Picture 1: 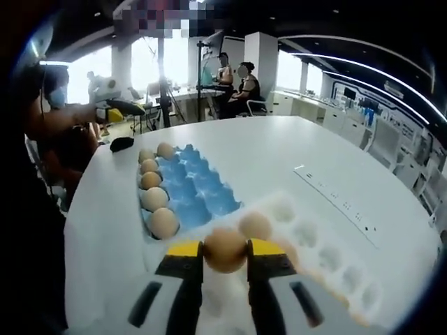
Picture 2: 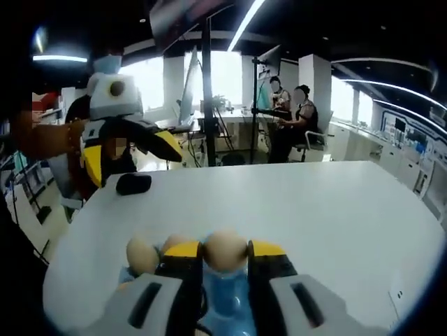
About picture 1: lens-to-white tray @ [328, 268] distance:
11.8 centimeters
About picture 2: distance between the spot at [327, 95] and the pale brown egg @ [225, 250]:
447.2 centimeters
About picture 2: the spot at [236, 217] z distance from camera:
23.9 centimeters
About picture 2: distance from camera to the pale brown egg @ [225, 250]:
10.0 centimeters
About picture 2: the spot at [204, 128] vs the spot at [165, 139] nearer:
the spot at [165, 139]
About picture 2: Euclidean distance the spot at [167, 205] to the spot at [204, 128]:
37.6 centimeters
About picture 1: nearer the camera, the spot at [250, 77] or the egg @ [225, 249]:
the egg @ [225, 249]
